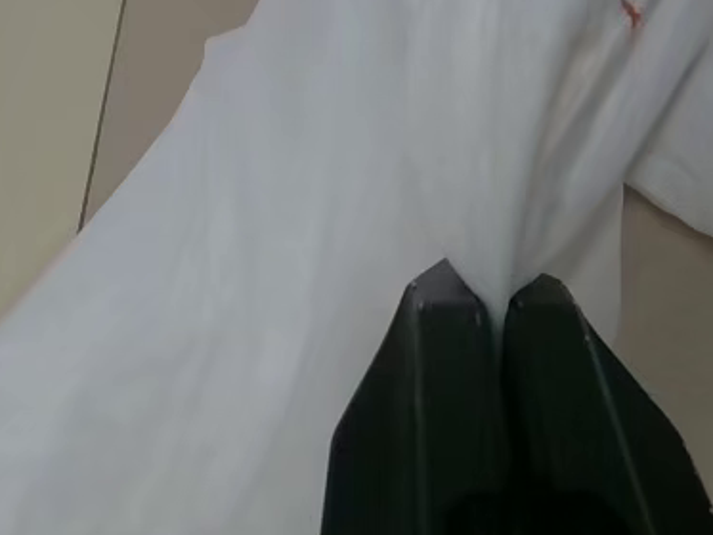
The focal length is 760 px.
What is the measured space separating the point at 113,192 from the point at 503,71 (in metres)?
0.191

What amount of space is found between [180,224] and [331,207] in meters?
0.048

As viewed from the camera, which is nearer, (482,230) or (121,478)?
(482,230)

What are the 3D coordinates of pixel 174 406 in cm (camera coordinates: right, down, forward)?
(-4.8, 3.7, 20.4)

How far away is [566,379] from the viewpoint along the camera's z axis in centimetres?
6.9

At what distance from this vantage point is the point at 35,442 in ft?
0.707

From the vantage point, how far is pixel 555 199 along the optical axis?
0.289 feet

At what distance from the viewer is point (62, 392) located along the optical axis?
216 mm

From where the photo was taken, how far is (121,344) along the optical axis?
214 mm

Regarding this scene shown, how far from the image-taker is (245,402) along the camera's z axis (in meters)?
0.193

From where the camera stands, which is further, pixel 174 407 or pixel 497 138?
pixel 174 407

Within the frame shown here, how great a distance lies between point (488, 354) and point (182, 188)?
6.35 inches

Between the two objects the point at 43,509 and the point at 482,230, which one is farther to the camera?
the point at 43,509

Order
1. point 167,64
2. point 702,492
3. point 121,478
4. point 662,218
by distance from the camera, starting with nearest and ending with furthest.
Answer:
point 702,492, point 662,218, point 121,478, point 167,64

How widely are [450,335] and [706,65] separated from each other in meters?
0.133

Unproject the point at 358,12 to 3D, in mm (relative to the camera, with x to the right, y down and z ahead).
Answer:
(1, -70, 205)

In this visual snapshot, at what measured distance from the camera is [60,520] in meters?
0.207

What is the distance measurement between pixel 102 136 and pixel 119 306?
0.070 meters

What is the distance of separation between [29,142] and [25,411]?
103 millimetres

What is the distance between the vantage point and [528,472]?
65 mm

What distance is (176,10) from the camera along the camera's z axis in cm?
25.6

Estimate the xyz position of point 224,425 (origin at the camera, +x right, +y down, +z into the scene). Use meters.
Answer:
(-0.034, 0.040, 0.195)

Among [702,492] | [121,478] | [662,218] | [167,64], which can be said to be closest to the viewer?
[702,492]
